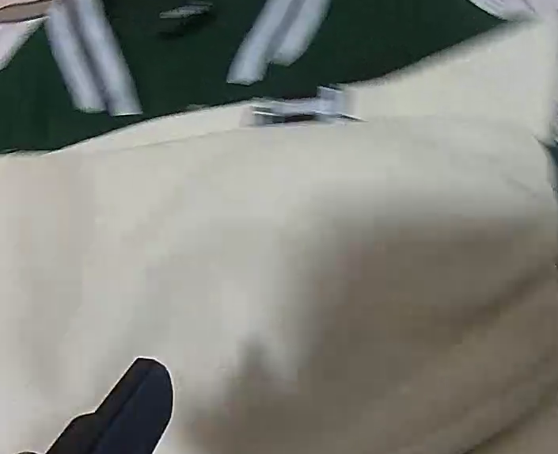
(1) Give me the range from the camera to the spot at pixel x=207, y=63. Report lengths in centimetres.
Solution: 28.1 cm.
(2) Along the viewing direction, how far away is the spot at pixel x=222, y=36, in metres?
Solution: 0.287 m.
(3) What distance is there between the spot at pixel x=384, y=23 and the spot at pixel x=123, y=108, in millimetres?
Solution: 170 mm.
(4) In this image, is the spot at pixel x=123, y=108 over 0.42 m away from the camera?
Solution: No.
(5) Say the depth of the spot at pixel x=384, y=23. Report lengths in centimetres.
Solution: 28.5 cm.
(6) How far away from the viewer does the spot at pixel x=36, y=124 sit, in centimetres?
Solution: 27.5 cm.
